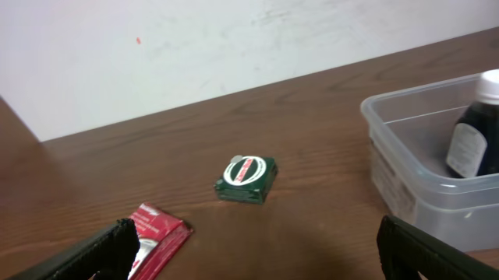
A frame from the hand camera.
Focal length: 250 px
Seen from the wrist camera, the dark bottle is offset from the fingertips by 21.2 cm to the right.
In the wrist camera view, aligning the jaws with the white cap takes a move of 19.9 cm to the right and 2.0 cm up.
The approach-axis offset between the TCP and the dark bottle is 13.6 cm.
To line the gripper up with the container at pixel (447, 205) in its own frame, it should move 13.8 cm to the right and 4.6 cm down.
